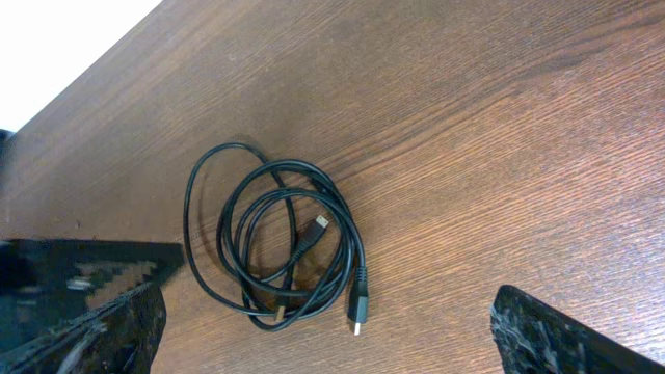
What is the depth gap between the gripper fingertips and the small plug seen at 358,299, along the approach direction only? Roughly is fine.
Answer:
0.13 meters.
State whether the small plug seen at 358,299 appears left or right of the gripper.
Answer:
Right.
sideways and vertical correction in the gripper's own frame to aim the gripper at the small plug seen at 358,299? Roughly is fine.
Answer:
0.02 meters to the right / 0.12 meters down.
